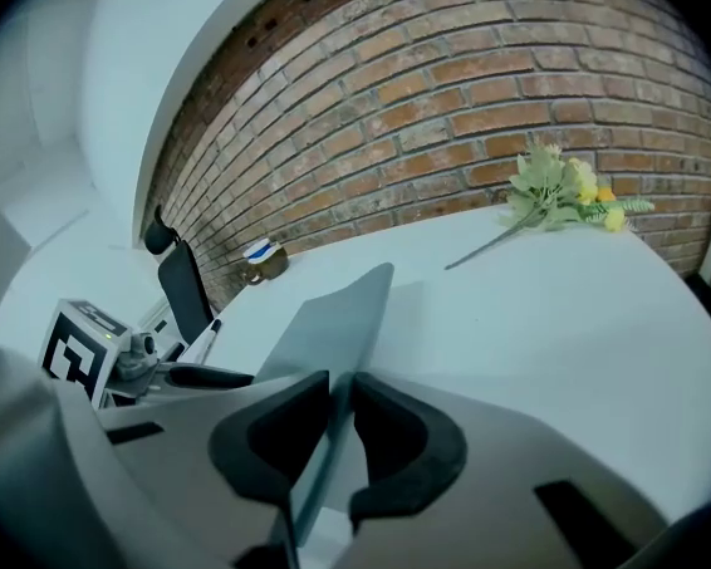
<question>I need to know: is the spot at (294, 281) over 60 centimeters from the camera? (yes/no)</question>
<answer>no</answer>
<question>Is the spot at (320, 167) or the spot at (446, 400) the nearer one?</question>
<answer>Should be the spot at (446, 400).</answer>
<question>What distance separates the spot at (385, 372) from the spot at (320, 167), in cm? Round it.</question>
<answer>Around 52 centimeters.</answer>
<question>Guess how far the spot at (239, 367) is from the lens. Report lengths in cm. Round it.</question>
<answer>23 centimeters, roughly.</answer>
